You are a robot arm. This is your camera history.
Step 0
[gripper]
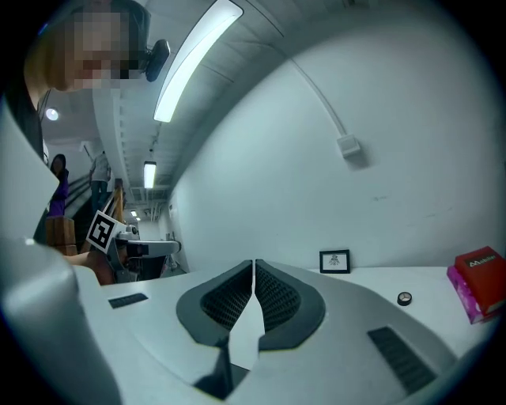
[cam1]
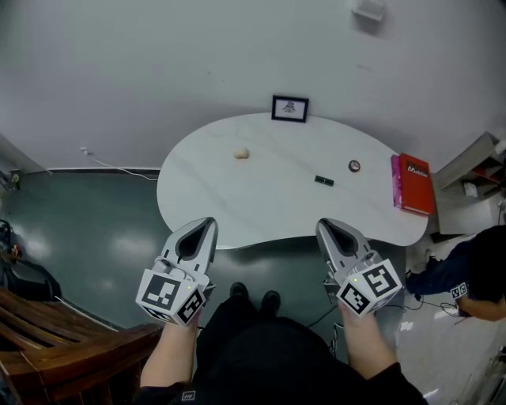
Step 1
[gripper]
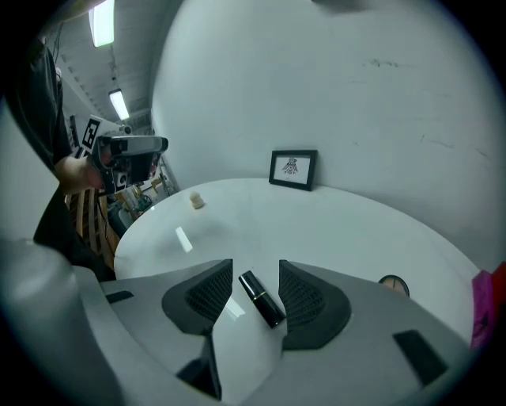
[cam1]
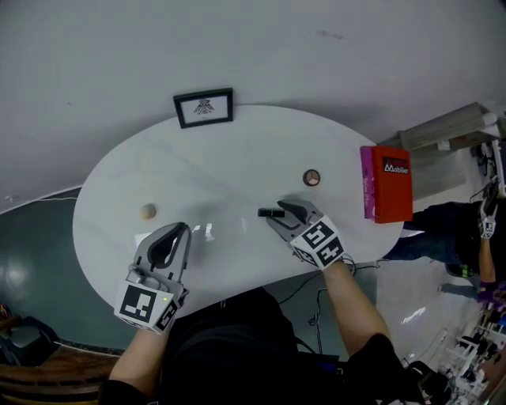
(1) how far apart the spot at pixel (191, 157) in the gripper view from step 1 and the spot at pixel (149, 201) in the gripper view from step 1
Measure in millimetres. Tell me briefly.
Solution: Estimated: 3986 mm.
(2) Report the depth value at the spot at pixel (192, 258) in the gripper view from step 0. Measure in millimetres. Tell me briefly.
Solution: 2012 mm, roughly.
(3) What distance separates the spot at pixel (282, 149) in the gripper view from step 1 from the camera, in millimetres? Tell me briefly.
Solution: 363 mm, roughly.
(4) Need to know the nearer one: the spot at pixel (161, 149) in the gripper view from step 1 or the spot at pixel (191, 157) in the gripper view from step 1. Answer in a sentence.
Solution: That would be the spot at pixel (161, 149) in the gripper view from step 1.
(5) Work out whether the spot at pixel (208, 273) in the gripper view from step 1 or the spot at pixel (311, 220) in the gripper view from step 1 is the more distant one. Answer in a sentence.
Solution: The farther one is the spot at pixel (311, 220) in the gripper view from step 1.
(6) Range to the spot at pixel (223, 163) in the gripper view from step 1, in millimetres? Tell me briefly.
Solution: Roughly 670 mm.
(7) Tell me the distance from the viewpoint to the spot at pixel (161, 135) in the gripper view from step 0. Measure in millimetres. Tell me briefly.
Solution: About 1400 mm from the camera.
